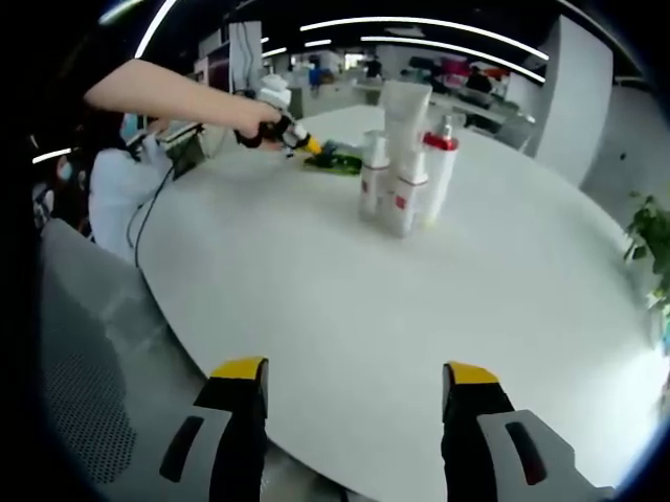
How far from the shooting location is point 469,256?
0.852 ft

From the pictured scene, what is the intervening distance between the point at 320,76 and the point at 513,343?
3241 millimetres

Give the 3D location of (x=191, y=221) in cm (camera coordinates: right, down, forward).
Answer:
(-27.4, -7.1, 31.4)

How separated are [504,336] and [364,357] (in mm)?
153

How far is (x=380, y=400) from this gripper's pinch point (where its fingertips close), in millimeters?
67

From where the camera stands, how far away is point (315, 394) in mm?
159

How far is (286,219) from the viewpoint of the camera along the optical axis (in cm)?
30.5

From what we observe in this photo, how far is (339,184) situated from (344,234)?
0.432 ft

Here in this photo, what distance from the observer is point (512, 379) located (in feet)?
0.501

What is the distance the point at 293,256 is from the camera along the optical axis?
258mm

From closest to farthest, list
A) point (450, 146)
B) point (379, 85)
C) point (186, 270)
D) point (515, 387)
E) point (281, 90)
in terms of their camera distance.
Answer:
point (515, 387) < point (450, 146) < point (186, 270) < point (281, 90) < point (379, 85)

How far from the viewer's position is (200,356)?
0.171 meters

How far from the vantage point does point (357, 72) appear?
95.61 inches

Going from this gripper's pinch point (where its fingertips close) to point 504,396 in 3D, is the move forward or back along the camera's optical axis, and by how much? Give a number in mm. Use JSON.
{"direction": "back", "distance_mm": 70}

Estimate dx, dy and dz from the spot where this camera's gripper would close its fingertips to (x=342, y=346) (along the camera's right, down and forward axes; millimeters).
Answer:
(-15, 21, 60)

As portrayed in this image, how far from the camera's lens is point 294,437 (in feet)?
0.433

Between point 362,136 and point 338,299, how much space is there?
534 millimetres

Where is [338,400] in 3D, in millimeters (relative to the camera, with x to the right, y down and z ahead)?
(-7, 113, 156)

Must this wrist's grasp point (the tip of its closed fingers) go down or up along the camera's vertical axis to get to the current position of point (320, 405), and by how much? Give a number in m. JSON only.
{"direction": "down", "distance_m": 0.062}

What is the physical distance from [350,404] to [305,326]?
83 millimetres

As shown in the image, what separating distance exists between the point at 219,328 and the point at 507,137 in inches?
92.13

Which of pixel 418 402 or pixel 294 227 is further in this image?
pixel 294 227

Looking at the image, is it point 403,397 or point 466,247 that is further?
point 466,247

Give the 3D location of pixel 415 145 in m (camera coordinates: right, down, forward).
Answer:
(0.079, -0.135, 0.226)

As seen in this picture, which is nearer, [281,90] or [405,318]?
[405,318]

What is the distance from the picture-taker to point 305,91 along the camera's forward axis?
2.233 meters

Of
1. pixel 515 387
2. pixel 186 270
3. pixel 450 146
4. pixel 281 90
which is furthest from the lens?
pixel 281 90
